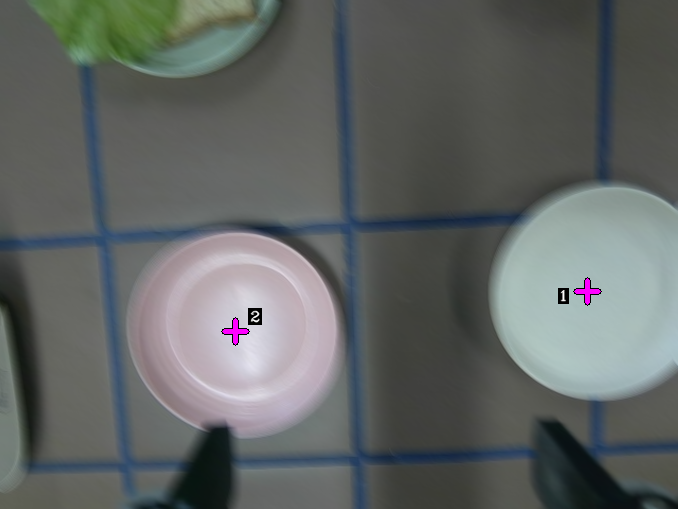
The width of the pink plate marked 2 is 0.204 m.
